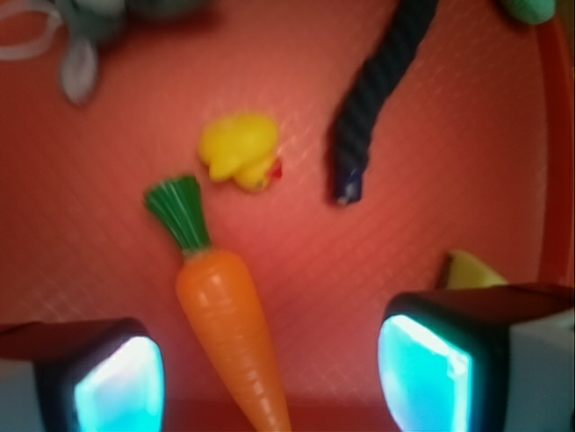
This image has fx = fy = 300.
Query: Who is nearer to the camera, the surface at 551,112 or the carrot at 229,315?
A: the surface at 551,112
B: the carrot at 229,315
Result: B
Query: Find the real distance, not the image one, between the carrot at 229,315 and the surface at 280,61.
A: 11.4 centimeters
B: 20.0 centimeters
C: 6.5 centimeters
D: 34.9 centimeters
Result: A
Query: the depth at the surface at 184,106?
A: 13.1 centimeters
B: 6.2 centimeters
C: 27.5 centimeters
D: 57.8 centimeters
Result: A
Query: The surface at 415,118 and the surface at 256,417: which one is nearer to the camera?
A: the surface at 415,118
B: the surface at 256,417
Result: B
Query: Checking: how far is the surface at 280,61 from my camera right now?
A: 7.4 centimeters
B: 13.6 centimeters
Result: B
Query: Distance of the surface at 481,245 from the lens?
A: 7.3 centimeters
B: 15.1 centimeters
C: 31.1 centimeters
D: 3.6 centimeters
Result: B
